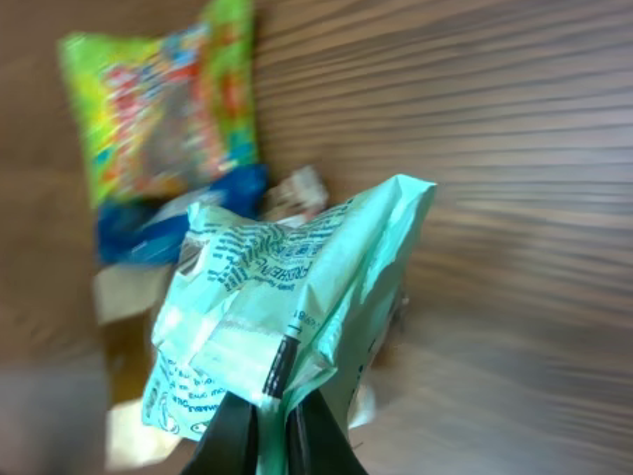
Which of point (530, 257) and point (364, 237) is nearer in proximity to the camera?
point (364, 237)

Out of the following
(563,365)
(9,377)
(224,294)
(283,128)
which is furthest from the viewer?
(9,377)

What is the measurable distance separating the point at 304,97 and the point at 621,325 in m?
0.216

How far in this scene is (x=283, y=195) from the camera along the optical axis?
0.295m

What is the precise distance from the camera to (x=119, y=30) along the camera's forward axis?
38.9 cm

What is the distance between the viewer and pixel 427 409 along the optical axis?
0.878 feet

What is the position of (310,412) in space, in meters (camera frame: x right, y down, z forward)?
(-0.001, 0.029, 0.076)

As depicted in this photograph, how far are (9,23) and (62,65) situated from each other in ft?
0.411

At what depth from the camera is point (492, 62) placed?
0.821 feet

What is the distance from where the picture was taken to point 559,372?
23.8cm

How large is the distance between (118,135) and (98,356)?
20.6 cm

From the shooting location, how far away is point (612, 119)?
22.6 cm

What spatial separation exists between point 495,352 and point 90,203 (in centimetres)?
35.9

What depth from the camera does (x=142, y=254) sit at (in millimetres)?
319

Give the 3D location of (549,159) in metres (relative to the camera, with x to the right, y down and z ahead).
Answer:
(0.116, -0.039, 0.238)

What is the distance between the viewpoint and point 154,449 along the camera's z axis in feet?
1.151

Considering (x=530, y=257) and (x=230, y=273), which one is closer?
(x=230, y=273)

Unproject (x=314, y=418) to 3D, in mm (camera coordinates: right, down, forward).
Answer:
(0, 29, 74)

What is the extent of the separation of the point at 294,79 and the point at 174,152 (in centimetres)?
9.7

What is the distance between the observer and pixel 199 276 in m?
0.117

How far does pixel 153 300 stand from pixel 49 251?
0.610ft

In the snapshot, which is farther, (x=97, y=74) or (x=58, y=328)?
(x=58, y=328)

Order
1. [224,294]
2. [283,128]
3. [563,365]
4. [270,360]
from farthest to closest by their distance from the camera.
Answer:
[283,128], [563,365], [224,294], [270,360]
